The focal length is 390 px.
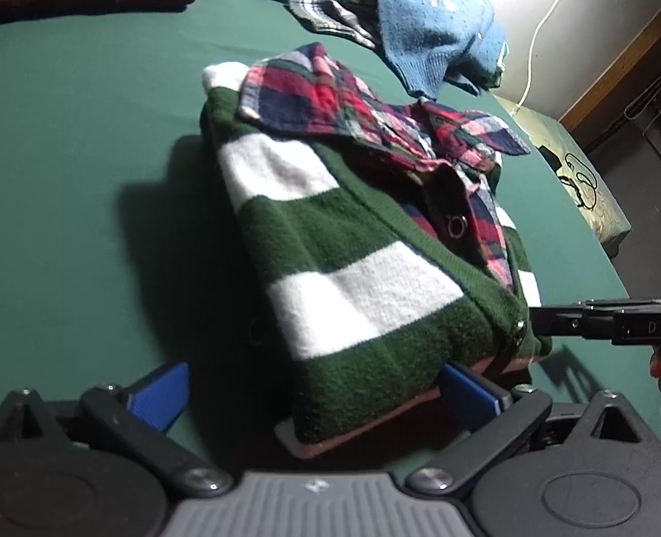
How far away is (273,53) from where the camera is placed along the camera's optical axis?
12.75 inches

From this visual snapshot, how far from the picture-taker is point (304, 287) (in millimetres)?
136

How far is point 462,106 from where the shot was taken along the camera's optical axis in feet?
1.443

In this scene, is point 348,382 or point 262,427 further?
point 262,427

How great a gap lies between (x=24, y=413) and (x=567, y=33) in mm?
1278

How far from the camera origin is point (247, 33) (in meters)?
0.329

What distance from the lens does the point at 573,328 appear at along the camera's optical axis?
204 mm

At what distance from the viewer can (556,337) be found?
278 millimetres

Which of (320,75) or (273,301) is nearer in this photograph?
(273,301)

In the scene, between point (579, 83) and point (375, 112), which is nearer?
point (375, 112)

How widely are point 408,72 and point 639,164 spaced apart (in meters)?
2.485

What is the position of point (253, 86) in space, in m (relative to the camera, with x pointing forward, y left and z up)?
(0.168, 0.036, 0.086)

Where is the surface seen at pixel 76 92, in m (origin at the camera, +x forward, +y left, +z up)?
(0.204, 0.172, 0.121)

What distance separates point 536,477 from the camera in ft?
0.185

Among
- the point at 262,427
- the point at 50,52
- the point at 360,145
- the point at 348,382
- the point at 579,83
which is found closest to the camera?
the point at 348,382

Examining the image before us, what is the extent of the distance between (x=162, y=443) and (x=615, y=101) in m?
1.715

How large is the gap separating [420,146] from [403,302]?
0.400 ft

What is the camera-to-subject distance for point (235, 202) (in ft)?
0.485

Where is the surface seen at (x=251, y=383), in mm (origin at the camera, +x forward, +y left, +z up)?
(163, 34, -50)

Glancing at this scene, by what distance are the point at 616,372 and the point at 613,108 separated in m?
1.434

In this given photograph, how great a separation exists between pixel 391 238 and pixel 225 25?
307mm

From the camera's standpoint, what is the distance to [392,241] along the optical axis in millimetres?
160

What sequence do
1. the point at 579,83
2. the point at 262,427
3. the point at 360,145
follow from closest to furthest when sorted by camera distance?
the point at 262,427 < the point at 360,145 < the point at 579,83
